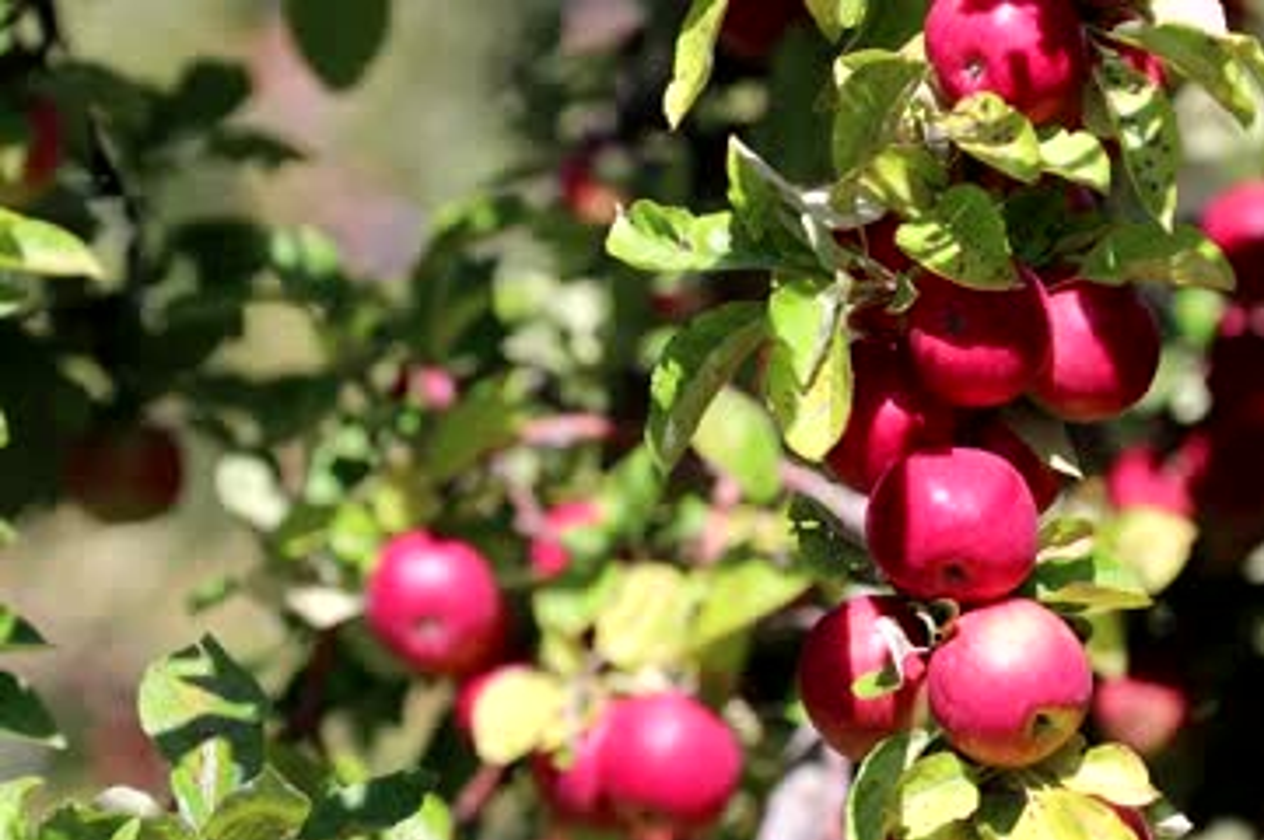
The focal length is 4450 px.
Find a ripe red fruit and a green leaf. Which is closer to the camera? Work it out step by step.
Ripe red fruit: at (1010, 684), depth ≈ 166.6 cm
Green leaf: at (204, 722), depth ≈ 189.8 cm
Depths: 166.6 < 189.8
Closer to the camera: ripe red fruit
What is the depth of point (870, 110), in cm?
169.2
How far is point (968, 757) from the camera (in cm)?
174.2
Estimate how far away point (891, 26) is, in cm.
181.0
